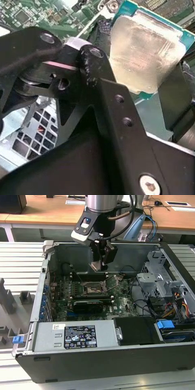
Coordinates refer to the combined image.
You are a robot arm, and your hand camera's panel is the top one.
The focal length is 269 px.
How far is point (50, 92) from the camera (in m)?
0.105
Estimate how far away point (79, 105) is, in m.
0.097
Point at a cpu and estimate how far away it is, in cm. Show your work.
Pixel: (144, 49)
Endpoints: (110, 34), (172, 67)
Apparent span = sqrt((172 - 110)^2 + (67 - 34)^2) = 70 px
Actual span: about 4.0 cm
Depth = focal length * actual span / apparent span = 269 * 4.0 / 70 = 15.4 cm
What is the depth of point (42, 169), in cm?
6.1
